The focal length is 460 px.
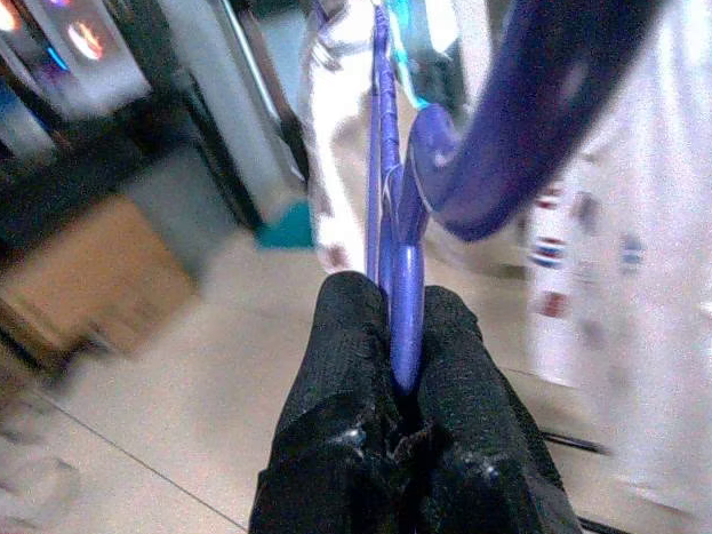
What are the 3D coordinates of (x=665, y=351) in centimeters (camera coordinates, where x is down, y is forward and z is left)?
(8.5, 46.6, -31.2)

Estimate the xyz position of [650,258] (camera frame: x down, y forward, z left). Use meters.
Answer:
(-0.007, 0.430, -0.274)

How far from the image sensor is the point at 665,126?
351 mm

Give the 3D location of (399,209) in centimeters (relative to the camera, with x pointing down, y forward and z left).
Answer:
(-1.0, 7.7, -0.7)

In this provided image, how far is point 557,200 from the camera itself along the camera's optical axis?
544mm

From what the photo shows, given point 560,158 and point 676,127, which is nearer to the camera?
point 560,158

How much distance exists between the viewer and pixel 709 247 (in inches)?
14.27

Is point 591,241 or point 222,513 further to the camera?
point 222,513

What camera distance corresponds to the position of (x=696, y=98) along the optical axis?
321mm

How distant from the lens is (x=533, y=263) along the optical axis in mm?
629

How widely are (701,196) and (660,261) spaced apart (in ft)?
0.29

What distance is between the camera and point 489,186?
2.18 inches

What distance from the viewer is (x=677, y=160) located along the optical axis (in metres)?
0.35

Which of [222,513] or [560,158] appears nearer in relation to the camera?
[560,158]

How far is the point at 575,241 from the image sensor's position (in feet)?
1.77

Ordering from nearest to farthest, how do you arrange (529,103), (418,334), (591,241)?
1. (529,103)
2. (418,334)
3. (591,241)

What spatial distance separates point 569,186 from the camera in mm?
513

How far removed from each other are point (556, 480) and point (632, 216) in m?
0.44

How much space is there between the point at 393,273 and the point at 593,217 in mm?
483

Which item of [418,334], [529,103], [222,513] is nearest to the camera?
[529,103]

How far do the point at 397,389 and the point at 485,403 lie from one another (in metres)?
0.01

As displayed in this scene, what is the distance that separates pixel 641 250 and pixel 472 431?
1.503 ft
